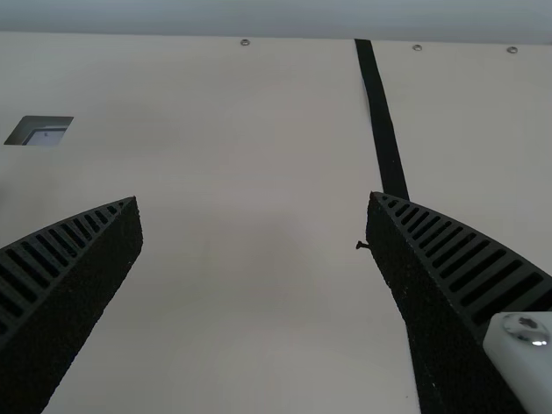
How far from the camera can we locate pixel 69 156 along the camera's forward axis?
37.1 centimetres

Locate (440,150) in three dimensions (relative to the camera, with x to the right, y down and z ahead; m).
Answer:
(0.181, -0.062, 0.378)

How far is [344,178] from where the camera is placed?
0.353 metres

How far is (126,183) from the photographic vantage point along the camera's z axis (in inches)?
13.73

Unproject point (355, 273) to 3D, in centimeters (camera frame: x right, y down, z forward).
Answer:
(6.7, 5.6, 29.1)

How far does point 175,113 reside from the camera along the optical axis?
41.3 centimetres

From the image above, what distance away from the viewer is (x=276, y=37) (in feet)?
1.827

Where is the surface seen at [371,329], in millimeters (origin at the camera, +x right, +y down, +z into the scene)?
(73, 94, 263)

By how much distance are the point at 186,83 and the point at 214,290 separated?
29.3 cm

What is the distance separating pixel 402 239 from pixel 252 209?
0.242 m

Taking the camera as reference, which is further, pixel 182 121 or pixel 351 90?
pixel 351 90

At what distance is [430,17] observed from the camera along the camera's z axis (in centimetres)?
52.6

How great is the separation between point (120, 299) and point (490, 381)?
27.5 centimetres

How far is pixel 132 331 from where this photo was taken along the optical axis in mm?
261

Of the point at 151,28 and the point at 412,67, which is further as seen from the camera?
the point at 151,28

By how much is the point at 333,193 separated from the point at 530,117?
28.0 cm

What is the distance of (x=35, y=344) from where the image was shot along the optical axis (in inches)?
2.76

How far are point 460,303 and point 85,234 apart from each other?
9.6 cm

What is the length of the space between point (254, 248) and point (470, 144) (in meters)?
0.272

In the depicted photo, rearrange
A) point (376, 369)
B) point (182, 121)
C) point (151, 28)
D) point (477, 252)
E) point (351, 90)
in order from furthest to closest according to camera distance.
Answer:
point (151, 28) → point (351, 90) → point (182, 121) → point (376, 369) → point (477, 252)

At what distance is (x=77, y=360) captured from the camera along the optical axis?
25.0 cm

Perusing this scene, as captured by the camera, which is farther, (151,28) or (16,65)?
(151,28)

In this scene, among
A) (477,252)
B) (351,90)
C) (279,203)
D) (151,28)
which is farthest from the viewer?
(151,28)
